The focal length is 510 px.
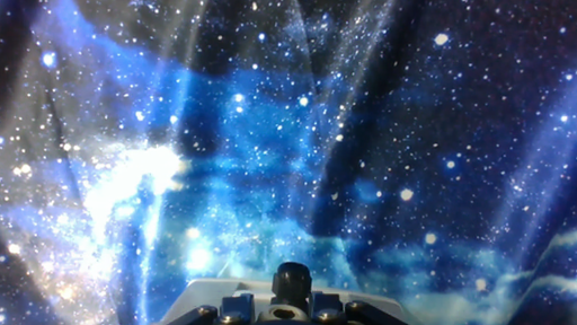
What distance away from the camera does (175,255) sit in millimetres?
402

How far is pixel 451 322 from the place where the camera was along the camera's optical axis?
395 millimetres

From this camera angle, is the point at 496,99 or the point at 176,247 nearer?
the point at 496,99

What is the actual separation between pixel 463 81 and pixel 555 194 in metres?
0.102

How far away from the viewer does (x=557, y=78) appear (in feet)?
1.194

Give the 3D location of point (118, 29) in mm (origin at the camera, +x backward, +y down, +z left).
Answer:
(-386, -97, 125)

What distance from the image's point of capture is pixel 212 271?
15.89 inches

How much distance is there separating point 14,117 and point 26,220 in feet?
0.266

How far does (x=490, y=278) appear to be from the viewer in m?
0.385

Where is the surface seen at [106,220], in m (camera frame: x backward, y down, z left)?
(-0.405, 0.046, 0.142)

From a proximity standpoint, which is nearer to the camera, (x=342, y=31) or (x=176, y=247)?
(x=342, y=31)

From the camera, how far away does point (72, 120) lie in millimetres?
397

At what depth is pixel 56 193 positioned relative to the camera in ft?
1.333

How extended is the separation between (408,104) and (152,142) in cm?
19.2

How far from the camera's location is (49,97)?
15.62 inches

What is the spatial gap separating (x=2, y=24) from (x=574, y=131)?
41.6 cm

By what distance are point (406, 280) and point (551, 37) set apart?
20.3 cm

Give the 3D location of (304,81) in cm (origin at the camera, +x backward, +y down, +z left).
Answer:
(-38.1, -5.8, -1.1)

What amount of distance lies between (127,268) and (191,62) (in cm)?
16.7

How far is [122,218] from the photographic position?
403 millimetres

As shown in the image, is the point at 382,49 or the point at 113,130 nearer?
the point at 382,49
